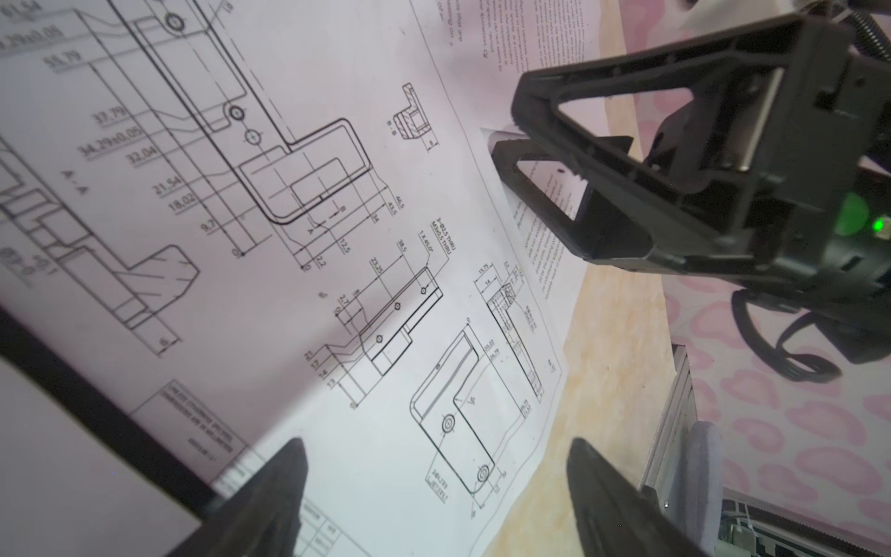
Does the white line-drawing sheet at (x=270, y=269) lie on the left-hand or right-hand side of the gripper?
left
How far is the white line-drawing sheet at (x=270, y=269) from where the picture was taken? [centimetres] Leave out the unit.
10.4
In the wrist camera, up or down from the end effector centerline, how far is the white line-drawing sheet at (x=270, y=269)? [centimetres] Leave out the unit. Count down as positive.
-4.3
